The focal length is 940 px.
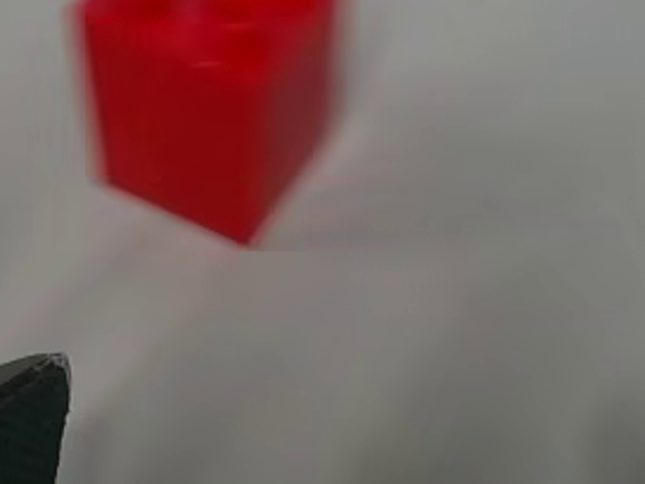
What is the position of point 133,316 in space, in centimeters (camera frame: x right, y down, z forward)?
(-2.8, 1.1, 14.0)

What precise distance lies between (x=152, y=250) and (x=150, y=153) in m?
0.01

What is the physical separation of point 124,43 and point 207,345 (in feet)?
0.15

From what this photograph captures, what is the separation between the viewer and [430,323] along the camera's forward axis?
141mm

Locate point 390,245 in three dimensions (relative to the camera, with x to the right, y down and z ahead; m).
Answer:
(0.011, 0.001, 0.151)

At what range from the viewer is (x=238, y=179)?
0.469 feet

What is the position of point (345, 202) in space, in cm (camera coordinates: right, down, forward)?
(0.4, -0.6, 15.7)

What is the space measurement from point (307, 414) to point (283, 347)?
0.039 feet

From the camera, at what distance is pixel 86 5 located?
0.444 ft

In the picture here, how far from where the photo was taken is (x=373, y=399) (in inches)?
5.22

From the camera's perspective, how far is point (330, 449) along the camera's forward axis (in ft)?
0.42

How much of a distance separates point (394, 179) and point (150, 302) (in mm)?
47

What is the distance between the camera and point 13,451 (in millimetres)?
82

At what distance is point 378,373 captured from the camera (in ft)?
0.45

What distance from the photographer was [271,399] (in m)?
0.13

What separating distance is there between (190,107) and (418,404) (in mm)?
54

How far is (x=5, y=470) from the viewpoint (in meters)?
0.08
